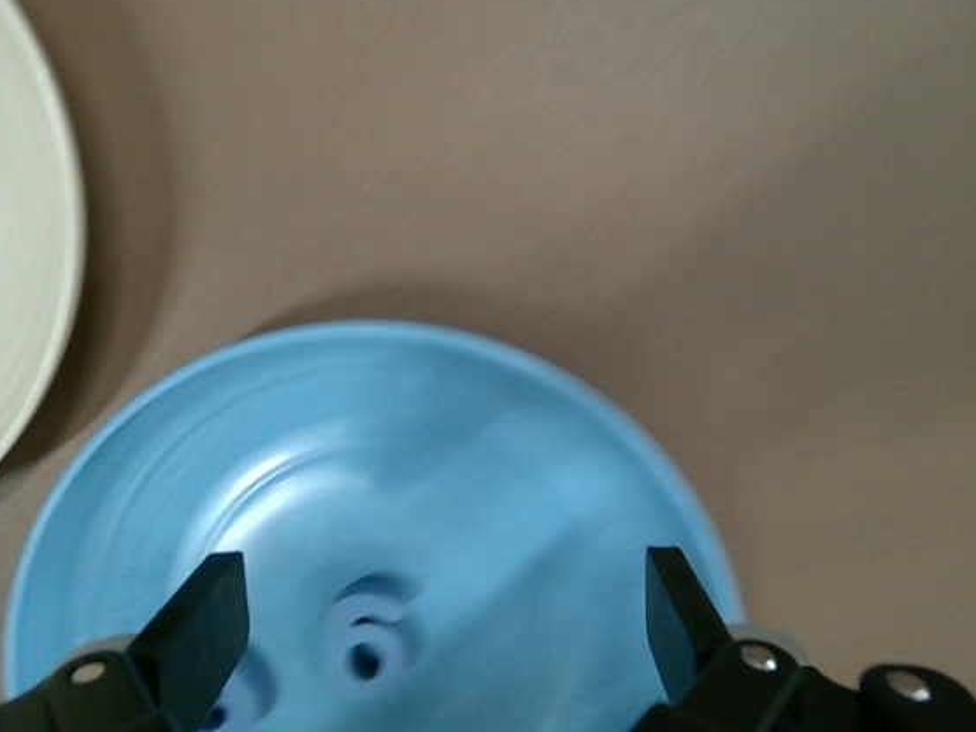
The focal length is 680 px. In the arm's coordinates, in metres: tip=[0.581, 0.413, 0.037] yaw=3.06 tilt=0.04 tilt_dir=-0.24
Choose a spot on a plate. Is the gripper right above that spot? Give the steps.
Plate: at (441, 511)
Going straight down, the gripper lands at: (457, 505)
Gap right in the picture ~ -0.005 m
Gap up in the picture ~ -0.001 m
Picture right, in the arm's axes = (cos(yaw), sin(yaw)) = (cos(3.06), sin(3.06)) = (-0.997, 0.082)
Picture up, in the arm's axes = (-sin(yaw), cos(yaw)) = (-0.082, -0.997)
Move = gap right * picture right + gap up * picture up = -0.005 * (-0.997, 0.082) + (-0.001) * (-0.082, -0.997) = (0.005, 0.001) m
New position = tip + move = (0.581, 0.413) + (0.005, 0.001) = (0.586, 0.414) m
Length of the move = sqrt(0.005**2 + 0.001**2) = 0.005 m
Lined up (within 0.02 m)? 0.005 < 0.02, so yes
